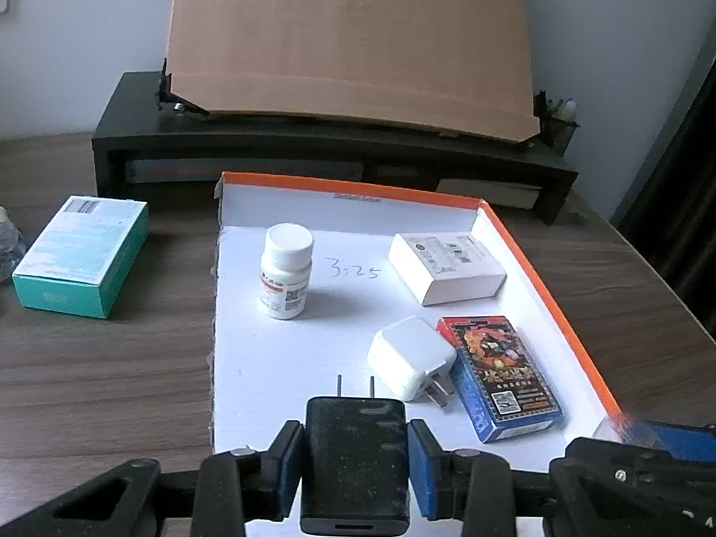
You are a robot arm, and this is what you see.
Which wording, closer to or farther from, turns 'the black adapter is ___ the lens than the white charger' into an incorrect statement?
a. farther from
b. closer to
-> a
If a banner gradually covered the image from the top down, which of the white pill bottle at (287, 258) or the black adapter would be hidden first?
a. the white pill bottle
b. the black adapter
-> a
If you listed the objects in the order a Hebrew reader scans a line, which comes last, the white pill bottle at (287, 258) or the white charger?
a. the white pill bottle
b. the white charger
-> a
Would pulling the teal box at (75, 269) to the left bring it closer to the centre of the photo?
a. no
b. yes
-> a
Which would a tape measure from the camera show a bigger reading for, the black adapter or the white pill bottle at (287, 258)?
a. the white pill bottle
b. the black adapter
-> a
If the photo were flipped upside down, which of the white charger or the black adapter would end up nearer the top edge?
a. the black adapter
b. the white charger
-> a
